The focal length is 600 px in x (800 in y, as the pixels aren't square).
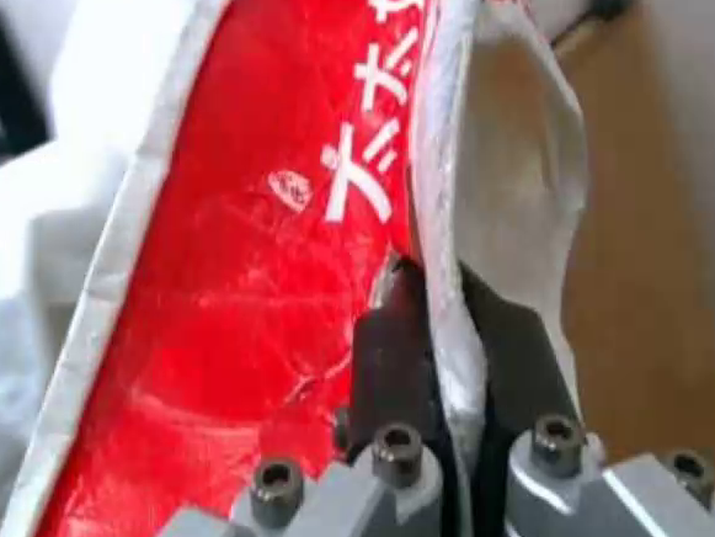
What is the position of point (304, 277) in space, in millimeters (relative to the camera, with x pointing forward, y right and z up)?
(160, -14, -2)

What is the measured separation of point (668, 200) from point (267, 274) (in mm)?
560

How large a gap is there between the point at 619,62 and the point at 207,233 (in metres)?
0.51

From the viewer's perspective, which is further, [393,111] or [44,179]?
[44,179]

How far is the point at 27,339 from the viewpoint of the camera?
58.4 centimetres

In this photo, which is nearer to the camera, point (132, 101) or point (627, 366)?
point (627, 366)

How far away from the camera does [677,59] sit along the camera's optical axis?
0.63 meters

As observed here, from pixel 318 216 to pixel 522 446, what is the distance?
8.7 cm

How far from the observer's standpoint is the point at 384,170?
6.34 inches

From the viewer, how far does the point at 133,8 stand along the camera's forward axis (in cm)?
93.5

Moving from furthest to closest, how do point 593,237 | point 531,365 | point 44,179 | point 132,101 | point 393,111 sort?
point 132,101, point 44,179, point 593,237, point 393,111, point 531,365

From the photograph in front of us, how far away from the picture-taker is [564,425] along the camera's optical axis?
3.70 inches

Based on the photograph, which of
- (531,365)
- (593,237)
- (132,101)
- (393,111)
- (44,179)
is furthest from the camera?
(132,101)

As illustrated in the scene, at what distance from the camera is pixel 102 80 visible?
93.8 cm

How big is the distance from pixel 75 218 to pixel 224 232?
0.54 meters

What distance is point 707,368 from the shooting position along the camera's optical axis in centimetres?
63.2

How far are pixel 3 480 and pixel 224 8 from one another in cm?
62.7

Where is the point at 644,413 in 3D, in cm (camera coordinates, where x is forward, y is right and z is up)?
(57.2, 28.3, -10.7)

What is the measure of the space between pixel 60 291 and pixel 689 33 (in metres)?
0.67

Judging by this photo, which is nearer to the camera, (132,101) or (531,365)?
(531,365)

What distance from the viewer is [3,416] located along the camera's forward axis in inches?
24.44

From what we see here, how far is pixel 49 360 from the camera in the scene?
595 mm

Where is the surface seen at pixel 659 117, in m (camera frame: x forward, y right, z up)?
(0.592, 0.304, 0.114)
